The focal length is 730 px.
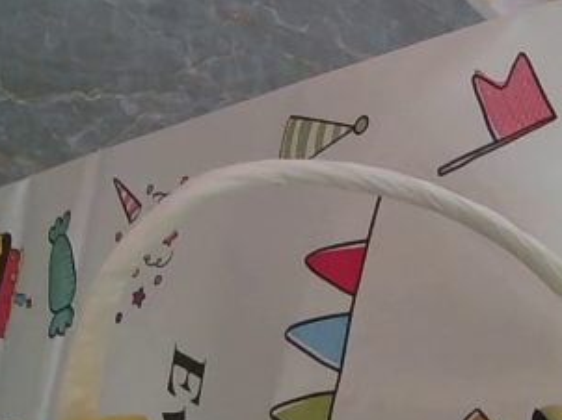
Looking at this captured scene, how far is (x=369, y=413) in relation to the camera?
135mm

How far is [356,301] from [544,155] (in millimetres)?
45

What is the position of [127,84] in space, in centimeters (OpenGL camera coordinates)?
(-7.7, 6.4, -37.5)

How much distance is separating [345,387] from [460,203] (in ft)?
0.139

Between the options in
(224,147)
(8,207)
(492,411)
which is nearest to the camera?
(492,411)

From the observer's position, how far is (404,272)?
13.7 cm

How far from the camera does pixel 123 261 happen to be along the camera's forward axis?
0.127 m

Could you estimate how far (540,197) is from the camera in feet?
0.419

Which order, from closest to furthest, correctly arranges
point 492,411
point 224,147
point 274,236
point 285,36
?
1. point 492,411
2. point 274,236
3. point 224,147
4. point 285,36

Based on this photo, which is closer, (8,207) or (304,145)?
(304,145)

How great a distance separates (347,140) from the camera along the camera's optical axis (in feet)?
0.522

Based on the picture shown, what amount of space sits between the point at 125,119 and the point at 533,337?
0.944 ft

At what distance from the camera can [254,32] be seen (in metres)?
0.439

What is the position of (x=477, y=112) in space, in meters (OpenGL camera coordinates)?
(0.038, 0.019, -0.140)

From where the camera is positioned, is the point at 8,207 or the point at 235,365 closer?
the point at 235,365

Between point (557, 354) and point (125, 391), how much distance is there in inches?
4.12

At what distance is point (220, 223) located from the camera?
0.169 metres

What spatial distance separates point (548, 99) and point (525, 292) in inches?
1.46

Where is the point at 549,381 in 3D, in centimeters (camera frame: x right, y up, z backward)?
(4.3, -2.7, -11.5)

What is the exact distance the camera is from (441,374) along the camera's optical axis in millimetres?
127

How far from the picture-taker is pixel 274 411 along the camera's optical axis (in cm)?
15.0

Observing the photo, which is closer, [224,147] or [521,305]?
[521,305]

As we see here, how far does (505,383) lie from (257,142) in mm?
85
